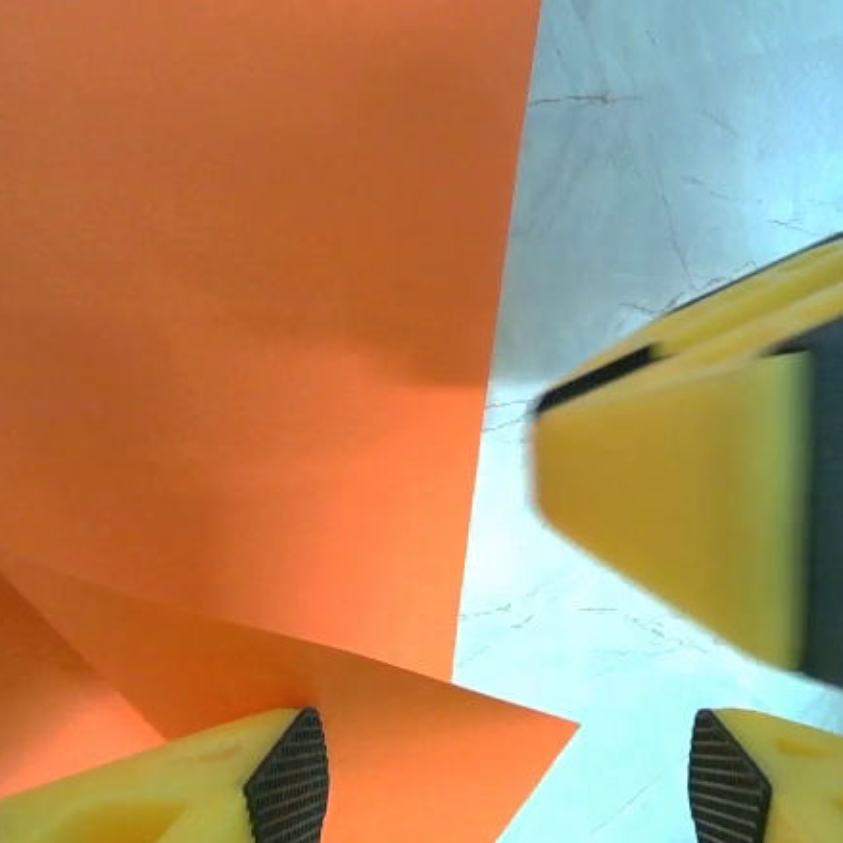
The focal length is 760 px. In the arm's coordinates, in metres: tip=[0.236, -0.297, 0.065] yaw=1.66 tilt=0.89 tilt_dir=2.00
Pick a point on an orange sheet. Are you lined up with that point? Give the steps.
Orange sheet: pixel (200, 231)
Where the gripper would land if lowered straight down: (380, 689)
Error right in the picture: about -0.010 m
Error up in the picture: about 0.064 m
Picture right, in the arm's axes = (cos(yaw), sin(yaw)) = (cos(1.66), sin(1.66)) = (-0.089, 0.996)
Picture up, in the arm's axes = (-sin(yaw), cos(yaw)) = (-0.996, -0.089)
Move = error right * picture right + error up * picture up = -0.010 * (-0.089, 0.996) + 0.064 * (-0.996, -0.089) = (-0.063, -0.016) m
New position = tip + move = (0.236, -0.297) + (-0.063, -0.016) = (0.173, -0.313) m
Distance to move = sqrt((-0.063)^2 + (-0.016)^2) = 0.065 m
Lined up (within 0.02 m)? 0.065 >= 0.02, so no
